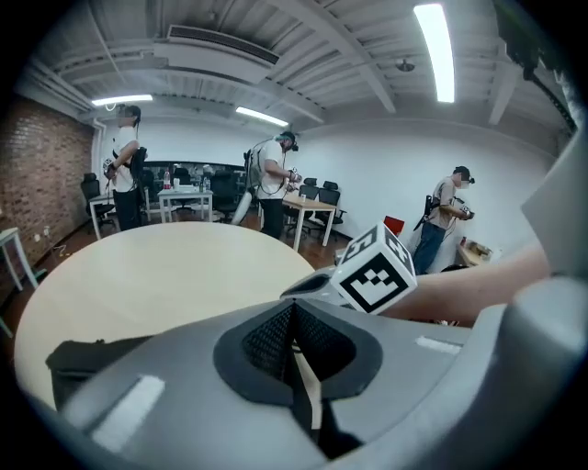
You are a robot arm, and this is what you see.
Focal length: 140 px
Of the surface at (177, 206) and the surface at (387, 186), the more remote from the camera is the surface at (177, 206).
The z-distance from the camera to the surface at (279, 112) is 10.3 feet.
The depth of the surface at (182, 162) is 9.6 feet.
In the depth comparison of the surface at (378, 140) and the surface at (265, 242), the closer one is the surface at (265, 242).
